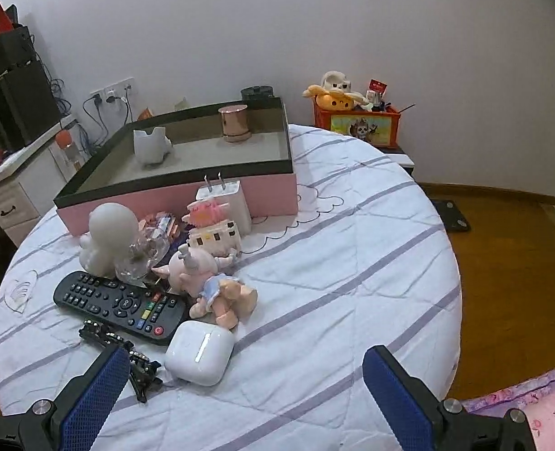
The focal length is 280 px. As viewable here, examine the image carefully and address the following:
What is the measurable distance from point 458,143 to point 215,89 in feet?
4.201

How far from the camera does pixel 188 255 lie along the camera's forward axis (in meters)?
0.186

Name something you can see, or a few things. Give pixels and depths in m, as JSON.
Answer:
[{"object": "striped cloth", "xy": [340, 275], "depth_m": 0.214}, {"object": "pink box", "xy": [182, 196], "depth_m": 0.259}, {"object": "white earbud case", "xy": [200, 352], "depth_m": 0.155}, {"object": "white cup", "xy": [152, 146], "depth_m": 0.368}, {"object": "black hair clip", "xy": [145, 368], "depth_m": 0.153}, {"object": "little toy house", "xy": [214, 235], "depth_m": 0.223}]

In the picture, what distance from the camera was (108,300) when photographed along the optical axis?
19.7 cm

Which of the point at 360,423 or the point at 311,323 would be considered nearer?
the point at 360,423

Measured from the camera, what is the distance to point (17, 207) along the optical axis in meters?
0.751

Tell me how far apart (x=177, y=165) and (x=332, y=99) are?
748mm

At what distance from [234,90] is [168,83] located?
0.297 metres

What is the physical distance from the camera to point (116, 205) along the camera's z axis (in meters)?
0.216

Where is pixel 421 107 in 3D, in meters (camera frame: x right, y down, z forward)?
(0.717, -0.603, 1.170)

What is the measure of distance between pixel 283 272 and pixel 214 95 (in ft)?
3.697

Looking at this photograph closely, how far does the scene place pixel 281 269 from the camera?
223mm

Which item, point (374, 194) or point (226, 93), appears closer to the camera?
point (374, 194)

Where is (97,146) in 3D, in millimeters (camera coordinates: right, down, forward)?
(-897, -444, 1184)

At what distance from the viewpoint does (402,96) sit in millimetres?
1142

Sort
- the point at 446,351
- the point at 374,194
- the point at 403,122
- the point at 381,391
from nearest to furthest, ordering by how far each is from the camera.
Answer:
the point at 381,391 < the point at 446,351 < the point at 374,194 < the point at 403,122

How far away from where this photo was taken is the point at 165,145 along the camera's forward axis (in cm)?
38.6

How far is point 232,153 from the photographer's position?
0.385 meters
